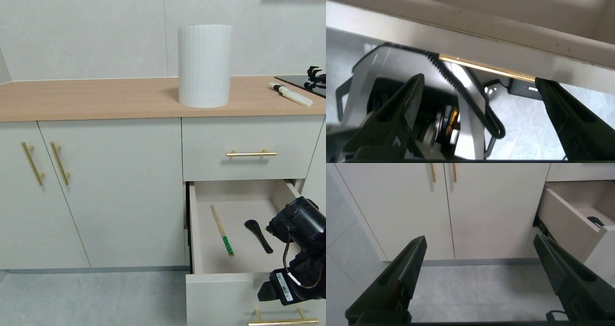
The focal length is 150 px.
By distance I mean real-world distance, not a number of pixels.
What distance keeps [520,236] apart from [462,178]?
42.1 centimetres

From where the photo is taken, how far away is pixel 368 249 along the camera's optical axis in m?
0.73

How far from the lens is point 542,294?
814 millimetres

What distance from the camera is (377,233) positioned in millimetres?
729

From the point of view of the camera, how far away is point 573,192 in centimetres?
66.5

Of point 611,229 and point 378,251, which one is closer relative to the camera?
point 611,229

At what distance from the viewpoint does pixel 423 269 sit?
955 mm

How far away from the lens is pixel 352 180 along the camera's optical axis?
561mm

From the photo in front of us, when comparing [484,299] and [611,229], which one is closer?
[611,229]

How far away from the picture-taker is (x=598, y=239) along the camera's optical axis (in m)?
0.37

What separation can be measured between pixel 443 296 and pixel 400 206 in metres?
0.51

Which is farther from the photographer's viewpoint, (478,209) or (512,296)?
(512,296)

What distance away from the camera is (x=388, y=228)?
711 mm

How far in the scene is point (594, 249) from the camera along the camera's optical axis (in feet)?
1.25

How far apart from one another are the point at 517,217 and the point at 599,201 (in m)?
0.43

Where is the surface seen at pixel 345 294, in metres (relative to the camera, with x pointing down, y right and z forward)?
(0.201, -0.518, 0.595)

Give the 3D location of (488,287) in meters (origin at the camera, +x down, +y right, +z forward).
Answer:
(0.241, 0.105, 0.849)

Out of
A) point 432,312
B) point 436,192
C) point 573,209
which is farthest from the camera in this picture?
point 432,312

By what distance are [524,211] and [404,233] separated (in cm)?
59.8

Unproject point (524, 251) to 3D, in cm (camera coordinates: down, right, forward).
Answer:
(3.4, 31.8, 85.5)

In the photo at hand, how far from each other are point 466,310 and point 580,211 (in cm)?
76.4

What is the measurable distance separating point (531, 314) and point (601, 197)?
2.220 feet

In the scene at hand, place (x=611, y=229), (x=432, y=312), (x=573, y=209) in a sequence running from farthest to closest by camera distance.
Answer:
(x=432, y=312), (x=573, y=209), (x=611, y=229)
